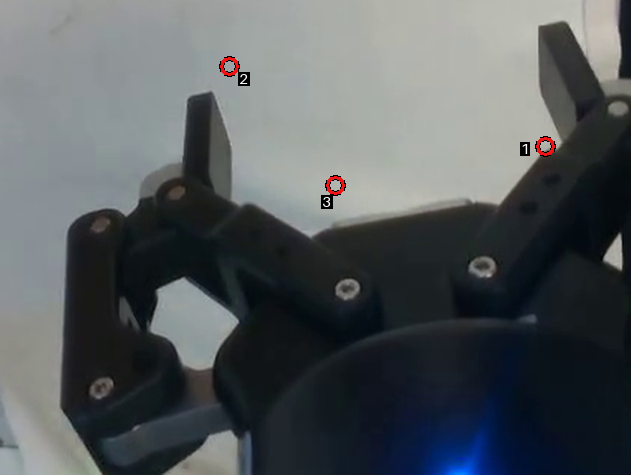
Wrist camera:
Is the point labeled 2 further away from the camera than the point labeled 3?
No
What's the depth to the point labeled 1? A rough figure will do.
Around 54 centimeters
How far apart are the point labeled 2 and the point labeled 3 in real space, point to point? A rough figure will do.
Around 11 centimeters
